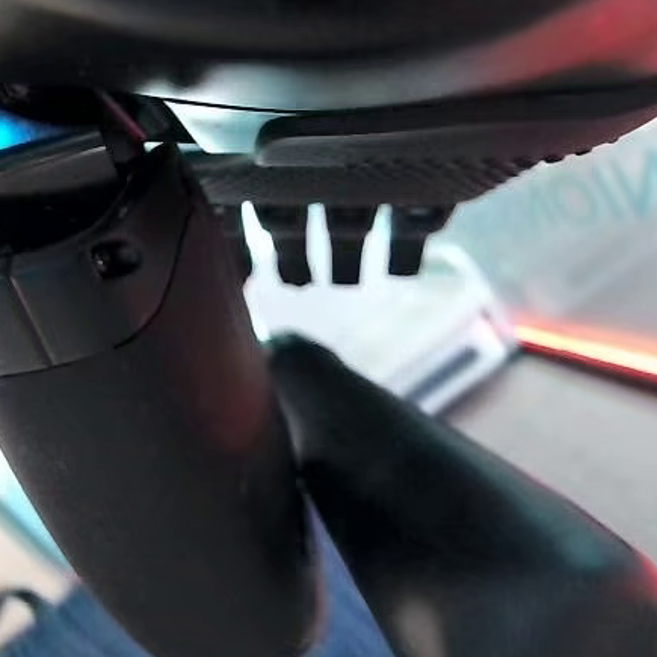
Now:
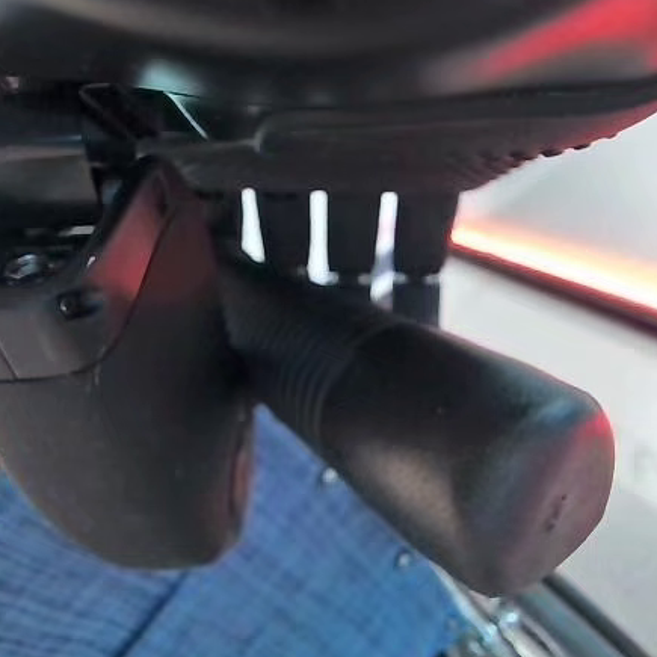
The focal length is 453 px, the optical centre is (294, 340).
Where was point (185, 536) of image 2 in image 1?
on the gripper
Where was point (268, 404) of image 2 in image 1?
on the gripper
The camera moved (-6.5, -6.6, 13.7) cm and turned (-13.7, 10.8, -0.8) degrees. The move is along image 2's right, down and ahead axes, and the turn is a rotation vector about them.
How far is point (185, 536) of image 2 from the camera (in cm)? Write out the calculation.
Match in image 1: it moves with the camera, so can't triangulate
Depth by eye ≈ 7.7 cm
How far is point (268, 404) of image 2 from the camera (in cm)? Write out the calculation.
Match in image 1: it moves with the camera, so can't triangulate
Depth by eye ≈ 8.7 cm
